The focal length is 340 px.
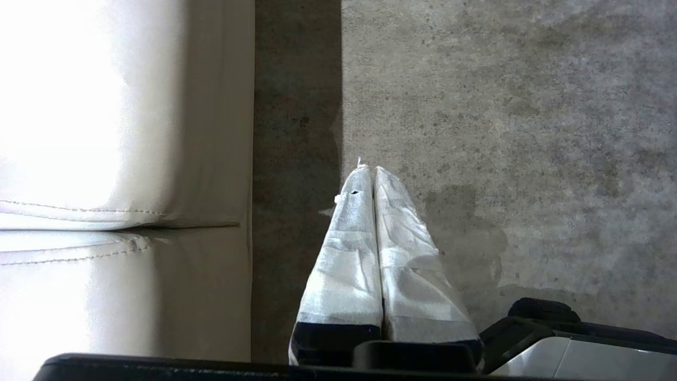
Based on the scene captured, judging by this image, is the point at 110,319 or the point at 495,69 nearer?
the point at 110,319

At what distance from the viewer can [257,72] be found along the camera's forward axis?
629 mm

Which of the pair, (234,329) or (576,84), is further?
(576,84)

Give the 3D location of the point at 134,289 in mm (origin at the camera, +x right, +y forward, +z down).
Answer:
(-117, 197, 53)

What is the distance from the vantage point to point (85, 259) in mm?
190

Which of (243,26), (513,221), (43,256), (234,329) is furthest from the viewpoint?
(513,221)

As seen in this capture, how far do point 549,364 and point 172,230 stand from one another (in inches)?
15.19

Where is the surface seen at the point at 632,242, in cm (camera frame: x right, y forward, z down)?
(52.7, 61.0, 8.1)

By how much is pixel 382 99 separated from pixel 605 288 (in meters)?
0.521

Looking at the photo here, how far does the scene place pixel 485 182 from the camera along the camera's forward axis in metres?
0.617

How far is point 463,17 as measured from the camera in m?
0.638

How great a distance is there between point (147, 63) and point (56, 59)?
0.047m

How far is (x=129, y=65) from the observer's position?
0.202 m

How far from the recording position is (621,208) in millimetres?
614

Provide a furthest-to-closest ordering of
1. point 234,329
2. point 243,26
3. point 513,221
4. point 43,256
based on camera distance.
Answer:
point 513,221
point 243,26
point 234,329
point 43,256

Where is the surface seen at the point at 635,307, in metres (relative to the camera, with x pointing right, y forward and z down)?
(0.526, 0.602, 0.195)

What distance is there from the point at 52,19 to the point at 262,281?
0.473 meters

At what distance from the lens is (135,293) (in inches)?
7.76

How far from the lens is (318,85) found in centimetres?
62.8

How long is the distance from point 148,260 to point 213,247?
0.112 meters

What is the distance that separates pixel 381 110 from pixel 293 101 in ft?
0.524

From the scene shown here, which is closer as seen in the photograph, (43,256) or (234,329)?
(43,256)

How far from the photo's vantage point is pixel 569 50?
2.079 feet
